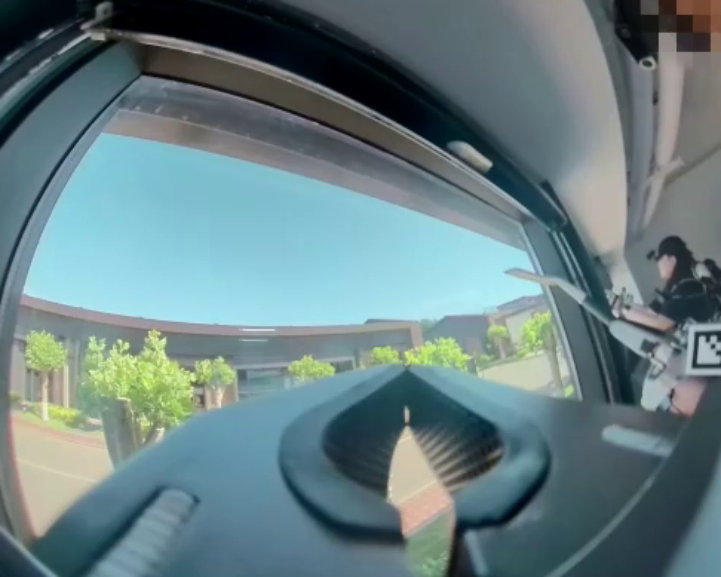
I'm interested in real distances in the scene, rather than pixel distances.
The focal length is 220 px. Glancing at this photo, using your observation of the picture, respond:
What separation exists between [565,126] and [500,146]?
144 millimetres

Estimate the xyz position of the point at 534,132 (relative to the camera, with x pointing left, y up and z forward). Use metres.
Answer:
(-0.312, 0.282, 0.273)

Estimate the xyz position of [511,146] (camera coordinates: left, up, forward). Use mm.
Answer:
(-277, 265, 309)

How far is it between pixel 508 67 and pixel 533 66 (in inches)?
1.69

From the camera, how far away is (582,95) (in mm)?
178

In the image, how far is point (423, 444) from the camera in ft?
0.320

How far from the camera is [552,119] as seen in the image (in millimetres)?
238

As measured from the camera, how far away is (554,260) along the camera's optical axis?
0.423m

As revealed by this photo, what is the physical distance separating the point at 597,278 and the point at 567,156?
302 millimetres

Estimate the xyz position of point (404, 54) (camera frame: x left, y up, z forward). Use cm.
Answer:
(-4.1, 28.3, 18.3)

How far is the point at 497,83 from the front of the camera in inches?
7.97

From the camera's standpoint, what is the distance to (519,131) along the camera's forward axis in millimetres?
275

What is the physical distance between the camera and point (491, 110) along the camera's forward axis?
0.247m

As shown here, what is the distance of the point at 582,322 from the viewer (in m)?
0.370

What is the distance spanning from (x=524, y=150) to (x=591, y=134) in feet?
0.554

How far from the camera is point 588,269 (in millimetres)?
374
